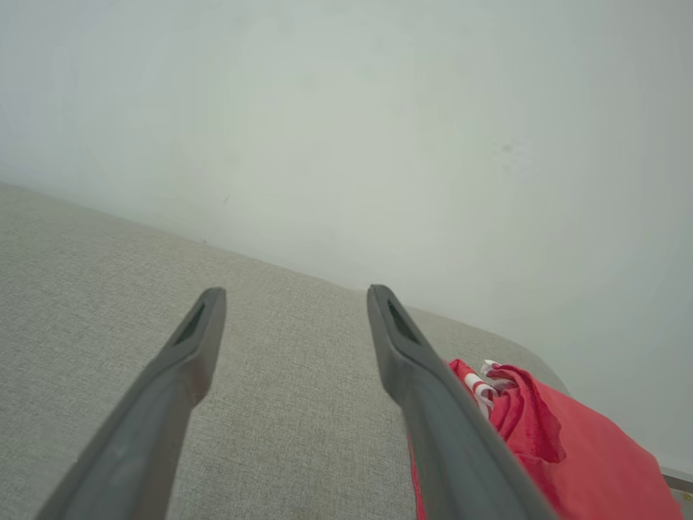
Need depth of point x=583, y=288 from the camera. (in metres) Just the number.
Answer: 0.623
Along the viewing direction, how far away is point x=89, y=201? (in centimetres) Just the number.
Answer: 60.1
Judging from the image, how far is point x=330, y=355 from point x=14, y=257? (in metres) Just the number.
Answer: 0.306
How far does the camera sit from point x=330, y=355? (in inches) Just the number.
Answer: 12.6
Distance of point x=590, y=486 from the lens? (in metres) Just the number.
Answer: 0.200
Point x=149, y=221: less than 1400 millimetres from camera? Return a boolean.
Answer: true
